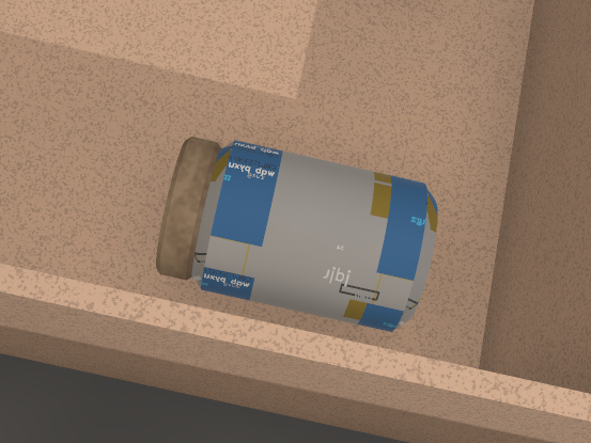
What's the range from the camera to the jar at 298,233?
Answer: 38.5 cm
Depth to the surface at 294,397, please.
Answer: 36.1 cm
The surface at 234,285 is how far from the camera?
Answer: 39.8 cm
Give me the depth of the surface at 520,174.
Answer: 44.5 cm
